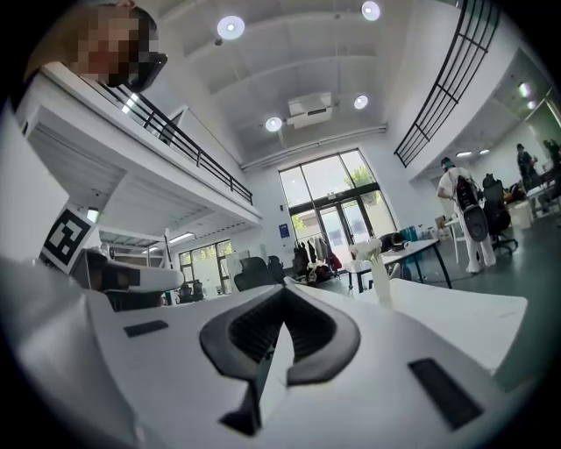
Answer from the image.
What depth does the camera see the white vase @ (384, 283) at? Measure in m. Digits only.
0.49
Say the depth of the point at (329, 195). Measure in m. Digits only.
4.51
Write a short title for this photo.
Gripper view of a bright, high-ceilinged workspace
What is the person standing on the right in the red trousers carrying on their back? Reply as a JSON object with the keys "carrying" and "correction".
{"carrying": "a black bag", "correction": "the trousers are white, not red"}
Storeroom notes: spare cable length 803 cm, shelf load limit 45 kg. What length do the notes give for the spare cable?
803 cm
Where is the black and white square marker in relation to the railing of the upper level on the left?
The black and white marker is below the railing of the upper level.
